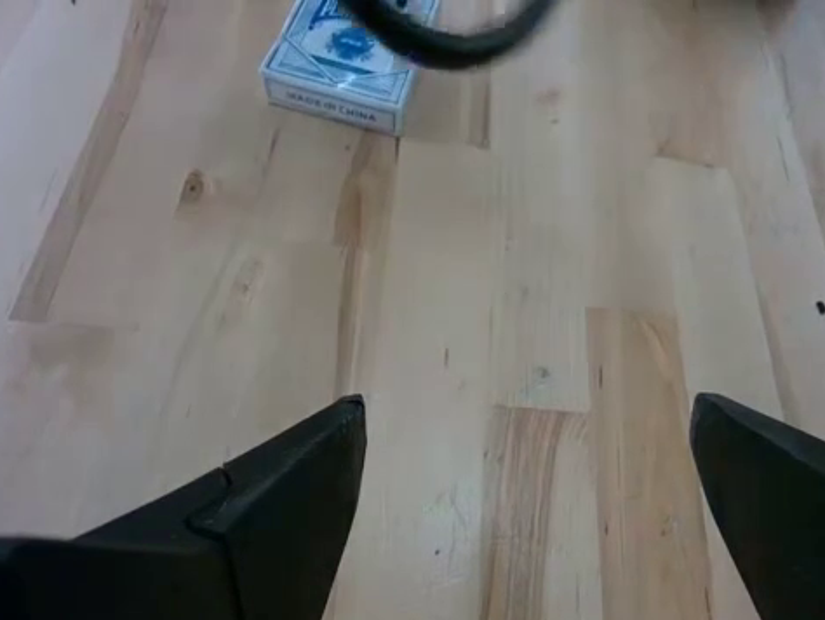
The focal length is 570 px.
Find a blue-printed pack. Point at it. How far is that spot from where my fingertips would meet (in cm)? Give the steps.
Where the fingertips would meet: pixel (534, 417), depth ≈ 11.0 cm
Blue-printed pack: pixel (335, 77), depth ≈ 25.2 cm
Ahead = object depth - fingertip depth = 25.2 - 11.0 = 14.2 cm
Right of the fingertips ≈ -7.6 cm
Down from the fingertips ≈ -12.7 cm
Distance = sqrt(ahead^2 + right^2 + down^2) = sqrt(14.2^2 + (-7.6)^2 + (-12.7)^2) = 20.5 cm
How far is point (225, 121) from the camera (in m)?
0.256
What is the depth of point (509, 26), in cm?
31.6
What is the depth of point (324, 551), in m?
0.085
